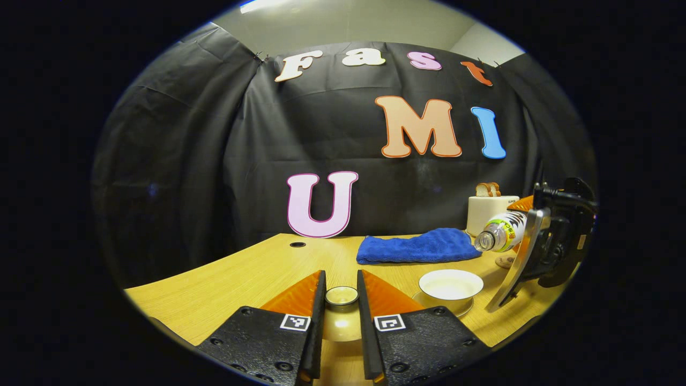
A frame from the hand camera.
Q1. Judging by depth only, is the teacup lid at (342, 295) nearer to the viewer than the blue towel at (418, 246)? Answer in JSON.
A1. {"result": true}

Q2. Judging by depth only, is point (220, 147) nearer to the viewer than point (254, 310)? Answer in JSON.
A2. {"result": false}

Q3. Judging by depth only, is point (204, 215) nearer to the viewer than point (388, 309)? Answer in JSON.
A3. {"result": false}

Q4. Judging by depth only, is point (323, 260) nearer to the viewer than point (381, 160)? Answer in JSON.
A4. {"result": true}

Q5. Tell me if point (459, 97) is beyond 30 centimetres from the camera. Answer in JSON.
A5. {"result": true}

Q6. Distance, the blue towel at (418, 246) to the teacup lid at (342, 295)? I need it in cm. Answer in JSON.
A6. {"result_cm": 37.7}

